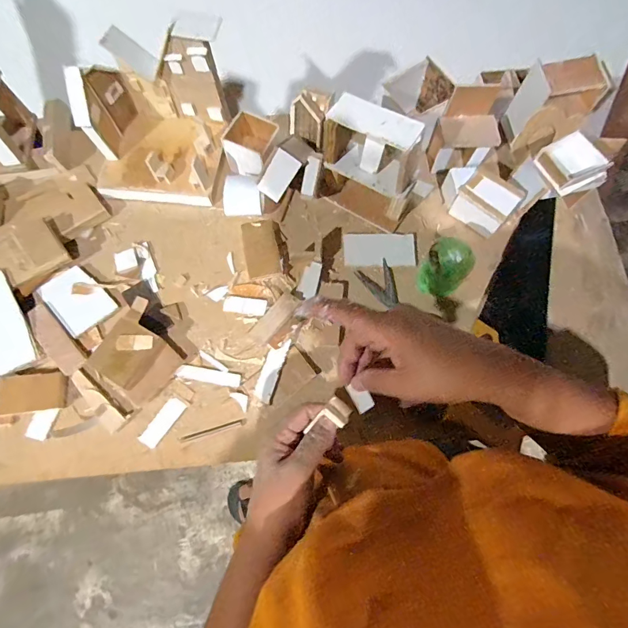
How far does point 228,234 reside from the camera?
558 millimetres

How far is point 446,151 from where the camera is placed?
1.803ft

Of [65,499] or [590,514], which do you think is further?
[65,499]

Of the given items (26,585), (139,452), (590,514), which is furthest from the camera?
(26,585)

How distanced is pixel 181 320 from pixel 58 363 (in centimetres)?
15.6

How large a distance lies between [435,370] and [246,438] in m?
0.273

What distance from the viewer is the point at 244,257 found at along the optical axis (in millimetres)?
543

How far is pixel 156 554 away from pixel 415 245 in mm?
1219

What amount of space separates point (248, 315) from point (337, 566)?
1.092 ft

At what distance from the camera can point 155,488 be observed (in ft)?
4.000

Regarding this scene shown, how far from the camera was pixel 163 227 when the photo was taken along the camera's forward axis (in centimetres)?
57.0

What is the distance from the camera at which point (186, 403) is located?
0.483 m

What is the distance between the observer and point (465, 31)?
87.0 cm

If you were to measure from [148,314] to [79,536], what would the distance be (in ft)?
3.584

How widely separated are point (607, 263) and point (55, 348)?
755mm

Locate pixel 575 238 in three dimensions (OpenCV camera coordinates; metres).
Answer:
(0.377, -0.109, 0.552)

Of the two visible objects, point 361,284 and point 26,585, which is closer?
point 361,284

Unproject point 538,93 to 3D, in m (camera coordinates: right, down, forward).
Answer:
(0.310, -0.305, 0.528)

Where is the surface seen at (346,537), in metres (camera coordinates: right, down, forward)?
(0.022, 0.153, 0.261)

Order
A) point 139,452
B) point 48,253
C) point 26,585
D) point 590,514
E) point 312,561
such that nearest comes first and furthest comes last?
point 590,514
point 312,561
point 139,452
point 48,253
point 26,585

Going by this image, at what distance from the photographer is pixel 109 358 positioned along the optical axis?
0.469 m

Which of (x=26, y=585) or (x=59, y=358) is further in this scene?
(x=26, y=585)

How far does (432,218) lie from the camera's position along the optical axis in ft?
1.860
